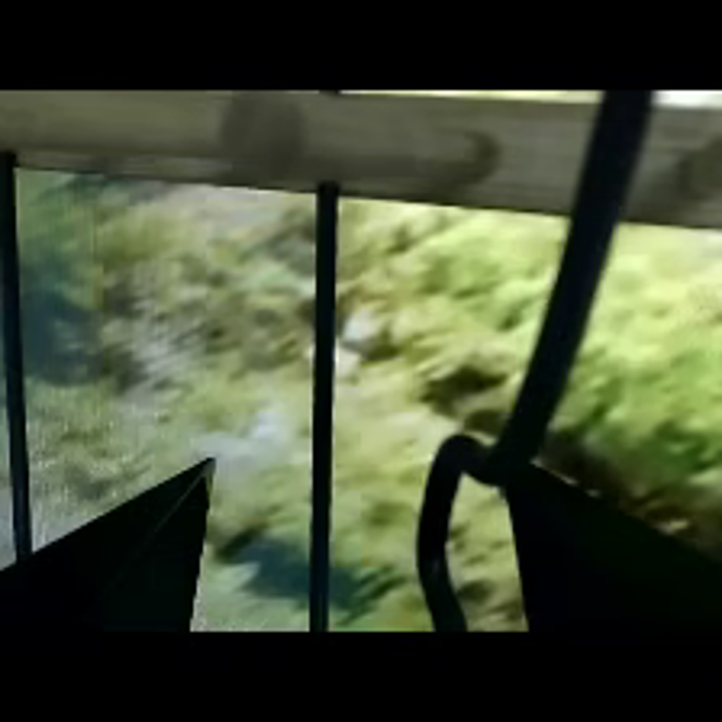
| the point at (430, 536) depth value | 0.144 m |
| the point at (349, 501) range from camera | 0.147 m |
| the point at (643, 507) range from camera | 0.133 m |
| range the point at (694, 517) to the point at (591, 481) | 0.017 m |
| the point at (591, 481) range from camera | 0.135 m |
